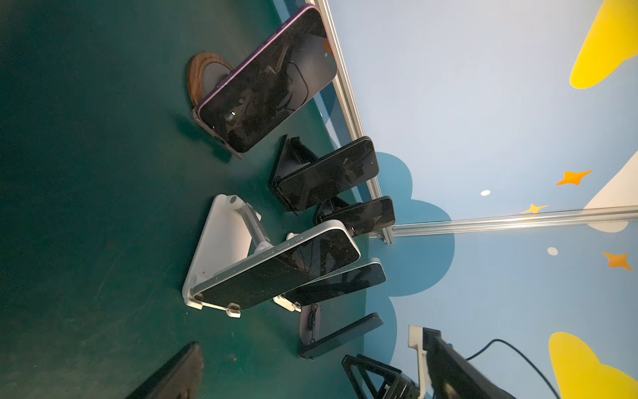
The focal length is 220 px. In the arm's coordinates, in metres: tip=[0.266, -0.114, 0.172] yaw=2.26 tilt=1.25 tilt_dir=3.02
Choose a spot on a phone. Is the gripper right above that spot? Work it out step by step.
Phone: at (289, 68)
Spot straight below the gripper: (116, 312)
Error right in the image ≈ 0.051 m
Error up in the image ≈ 0.199 m
Image right, in the arm's axes = (cos(yaw), sin(yaw)) = (cos(2.26), sin(2.26)) = (-0.636, 0.772)
Image up, in the arm's axes = (-sin(yaw), cos(yaw)) = (-0.772, -0.636)
Move = error right * image right + error up * image up = 0.051 * (-0.636, 0.772) + 0.199 * (-0.772, -0.636) = (-0.186, -0.087) m
Target = tip + move = (0.266, -0.114) + (-0.186, -0.087) = (0.080, -0.201) m
Length of the move = sqrt((-0.186)^2 + (-0.087)^2) = 0.205 m
Lined up (within 0.02 m)? 0.205 >= 0.02, so no
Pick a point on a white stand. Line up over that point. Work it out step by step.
White stand: at (233, 227)
Spot straight below the gripper: (116, 312)
Error right in the image ≈ 0.093 m
Error up in the image ≈ 0.071 m
Image right, in the arm's axes = (cos(yaw), sin(yaw)) = (cos(2.26), sin(2.26)) = (-0.636, 0.772)
Image up, in the arm's axes = (-sin(yaw), cos(yaw)) = (-0.772, -0.636)
Move = error right * image right + error up * image up = 0.093 * (-0.636, 0.772) + 0.071 * (-0.772, -0.636) = (-0.114, 0.027) m
Target = tip + move = (0.266, -0.114) + (-0.114, 0.027) = (0.152, -0.087) m
Length of the move = sqrt((-0.114)^2 + 0.027^2) = 0.117 m
Lined up before moving (within 0.02 m)? 0.117 >= 0.02, so no
